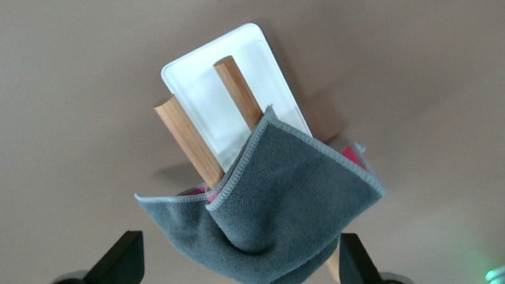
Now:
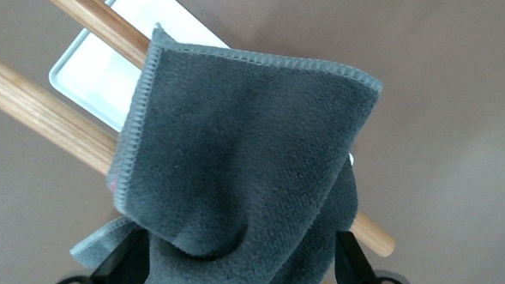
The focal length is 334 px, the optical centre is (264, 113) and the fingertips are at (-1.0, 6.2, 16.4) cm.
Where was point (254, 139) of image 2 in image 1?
[298, 195]
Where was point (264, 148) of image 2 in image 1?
[303, 205]
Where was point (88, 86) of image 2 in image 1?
[183, 83]
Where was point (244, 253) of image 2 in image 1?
[271, 261]
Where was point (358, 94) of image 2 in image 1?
[370, 197]
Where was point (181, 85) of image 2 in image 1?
[272, 151]
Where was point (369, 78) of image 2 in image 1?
[380, 187]
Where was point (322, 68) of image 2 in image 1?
[356, 171]
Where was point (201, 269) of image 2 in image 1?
[240, 258]
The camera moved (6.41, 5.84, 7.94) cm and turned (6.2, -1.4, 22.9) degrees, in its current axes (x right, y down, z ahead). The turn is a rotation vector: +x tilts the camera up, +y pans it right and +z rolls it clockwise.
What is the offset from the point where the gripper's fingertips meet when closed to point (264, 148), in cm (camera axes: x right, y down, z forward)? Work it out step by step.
Same point in image 1: (303, 205)
Lens distortion: small
Without the rotation = (303, 205) rotated by (-6.2, 1.4, -22.9) degrees = (354, 219)
Shift in x = 354 - 264 = 90 px
Pixels from centre = 354 - 264 = 90 px
Depth = (focal length * move right - pixels from centre * move ahead) / shift = (334 * 6.41 - 90 * 7.94) / 90 = (2140.94 - 714.6) / 90 = 1426.34 / 90 = 15.8 cm
Right of the camera = (x - centre x) * depth / focal length = (264 - 264) * 15.8 / 334 = 0.0 cm
Down from the camera = (y - centre y) * depth / focal length = (148 - 113) * 15.8 / 334 = 1.7 cm
Offset = (right, down, depth) - fingertips = (0.0, 1.7, 15.8) - (-1.0, 6.2, 16.4) = (1.0, -4.5, -0.6) cm
If I closed now, would that point be between the fingertips? no
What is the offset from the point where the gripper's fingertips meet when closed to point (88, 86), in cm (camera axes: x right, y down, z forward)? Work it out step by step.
Same point in image 1: (183, 83)
Lens distortion: small
Without the rotation = (183, 83) rotated by (-6.2, 1.4, -22.9) degrees = (193, 150)
Shift in x = 193 - 88 = 105 px
Pixels from centre = 193 - 264 = -71 px
Depth = (focal length * move right - pixels from centre * move ahead) / shift = (334 * 6.41 - (-71) * 7.94) / 105 = (2140.94 - (-563.74)) / 105 = 2704.68 / 105 = 25.8 cm
Right of the camera = (x - centre x) * depth / focal length = (88 - 264) * 25.8 / 334 = -13.6 cm
Down from the camera = (y - centre y) * depth / focal length = (86 - 113) * 25.8 / 334 = -2.1 cm
Offset = (right, down, depth) - fingertips = (-13.6, -2.1, 25.8) - (-1.0, 6.2, 16.4) = (-12.6, -8.3, 9.4) cm
If I closed now, would that point be between the fingertips? no
